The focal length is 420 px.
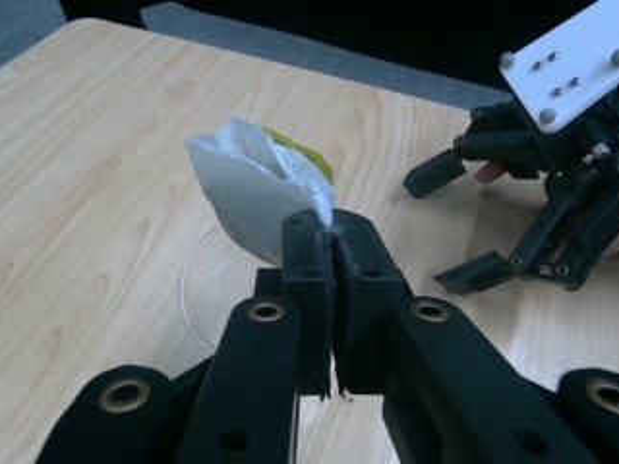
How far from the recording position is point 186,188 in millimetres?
315

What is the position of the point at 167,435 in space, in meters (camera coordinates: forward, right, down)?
(0.054, -0.019, 0.027)

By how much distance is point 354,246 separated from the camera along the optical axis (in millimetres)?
93

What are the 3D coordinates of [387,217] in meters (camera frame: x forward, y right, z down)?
(0.312, 0.057, -0.011)

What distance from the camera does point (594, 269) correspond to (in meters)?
0.289

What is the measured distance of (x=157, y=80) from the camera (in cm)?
39.8

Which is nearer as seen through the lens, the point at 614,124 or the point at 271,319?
the point at 271,319

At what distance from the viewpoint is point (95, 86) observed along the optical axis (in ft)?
1.277

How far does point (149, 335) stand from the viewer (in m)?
0.244

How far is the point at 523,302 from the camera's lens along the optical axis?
273mm

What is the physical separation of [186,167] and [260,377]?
11.62 inches

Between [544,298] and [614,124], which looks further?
[544,298]

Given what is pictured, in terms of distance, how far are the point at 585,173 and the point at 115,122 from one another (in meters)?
0.346

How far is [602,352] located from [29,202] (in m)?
0.393

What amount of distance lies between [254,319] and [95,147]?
0.326 meters

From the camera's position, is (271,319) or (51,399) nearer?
(271,319)

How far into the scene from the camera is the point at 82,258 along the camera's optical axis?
27.2cm
